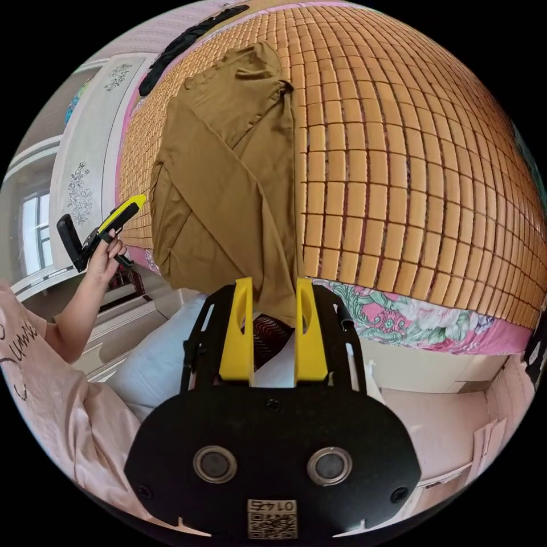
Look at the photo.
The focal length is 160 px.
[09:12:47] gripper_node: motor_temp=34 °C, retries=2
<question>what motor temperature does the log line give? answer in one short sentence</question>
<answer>the log gives a motor temperature of 34 °C.</answer>
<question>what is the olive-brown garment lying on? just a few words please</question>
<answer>on the tan tiled mat</answer>
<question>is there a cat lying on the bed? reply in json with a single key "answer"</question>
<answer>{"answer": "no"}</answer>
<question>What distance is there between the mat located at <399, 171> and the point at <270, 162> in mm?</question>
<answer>149mm</answer>
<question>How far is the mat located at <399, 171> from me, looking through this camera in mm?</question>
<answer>115mm</answer>
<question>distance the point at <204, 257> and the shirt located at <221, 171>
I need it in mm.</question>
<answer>150mm</answer>
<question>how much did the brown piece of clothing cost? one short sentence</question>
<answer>i can't tell what it cost from a photo.</answer>
